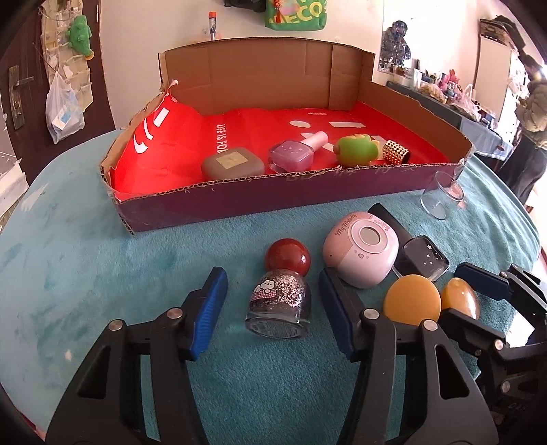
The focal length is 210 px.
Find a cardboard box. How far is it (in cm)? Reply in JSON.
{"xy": [221, 76], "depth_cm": 28.2}
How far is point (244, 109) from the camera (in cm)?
32.5
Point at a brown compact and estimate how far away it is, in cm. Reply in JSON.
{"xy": [236, 163], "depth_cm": 17.4}
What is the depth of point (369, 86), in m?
0.31
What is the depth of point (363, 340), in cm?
6.2
